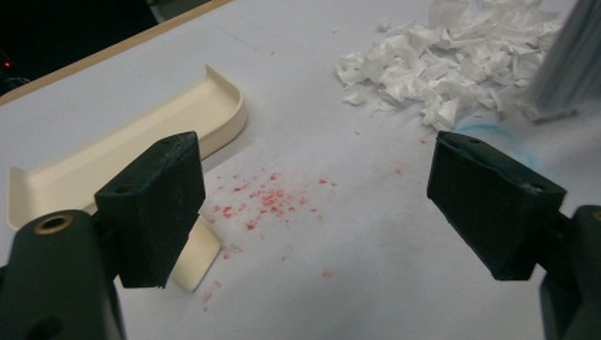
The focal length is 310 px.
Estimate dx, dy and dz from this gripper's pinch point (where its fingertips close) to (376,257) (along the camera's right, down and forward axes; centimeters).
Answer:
(3.3, 4.8, 4.6)

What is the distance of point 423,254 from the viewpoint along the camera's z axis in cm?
15.0

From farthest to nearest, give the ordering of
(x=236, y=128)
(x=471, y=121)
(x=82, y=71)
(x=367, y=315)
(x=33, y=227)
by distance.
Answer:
(x=82, y=71)
(x=236, y=128)
(x=471, y=121)
(x=367, y=315)
(x=33, y=227)

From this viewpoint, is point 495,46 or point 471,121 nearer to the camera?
point 471,121

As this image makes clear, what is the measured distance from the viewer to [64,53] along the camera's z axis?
144.8 centimetres

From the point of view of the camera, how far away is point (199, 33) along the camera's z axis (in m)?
0.373

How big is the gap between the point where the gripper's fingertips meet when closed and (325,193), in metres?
0.079

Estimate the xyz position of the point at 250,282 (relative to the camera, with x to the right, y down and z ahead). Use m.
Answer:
(-0.026, 0.057, 0.157)

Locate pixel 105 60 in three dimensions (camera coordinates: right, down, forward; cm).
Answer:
(-23.9, -13.5, 37.4)

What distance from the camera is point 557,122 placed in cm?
18.6

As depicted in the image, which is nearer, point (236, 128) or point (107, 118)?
point (236, 128)

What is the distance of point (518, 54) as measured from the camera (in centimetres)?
23.0

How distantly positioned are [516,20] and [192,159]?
301 millimetres

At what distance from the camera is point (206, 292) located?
157mm

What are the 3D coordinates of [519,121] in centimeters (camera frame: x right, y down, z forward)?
(13.8, -3.1, 19.2)

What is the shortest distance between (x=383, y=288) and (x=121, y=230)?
0.115 metres

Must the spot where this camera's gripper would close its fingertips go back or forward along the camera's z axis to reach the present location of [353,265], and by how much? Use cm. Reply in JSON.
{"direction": "forward", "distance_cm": 4.5}

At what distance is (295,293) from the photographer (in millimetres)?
149

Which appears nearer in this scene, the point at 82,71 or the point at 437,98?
the point at 437,98

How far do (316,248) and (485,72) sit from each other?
0.595ft

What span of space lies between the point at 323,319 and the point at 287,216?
2.36 inches

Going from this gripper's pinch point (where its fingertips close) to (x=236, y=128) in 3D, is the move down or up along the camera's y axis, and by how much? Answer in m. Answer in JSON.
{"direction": "up", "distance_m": 0.026}

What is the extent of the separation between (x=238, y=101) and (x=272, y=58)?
8.2cm

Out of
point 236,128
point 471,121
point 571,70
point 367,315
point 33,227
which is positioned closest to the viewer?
point 33,227

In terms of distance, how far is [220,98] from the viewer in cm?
26.4

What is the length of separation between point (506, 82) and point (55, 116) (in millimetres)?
399

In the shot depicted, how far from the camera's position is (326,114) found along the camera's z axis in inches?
9.10
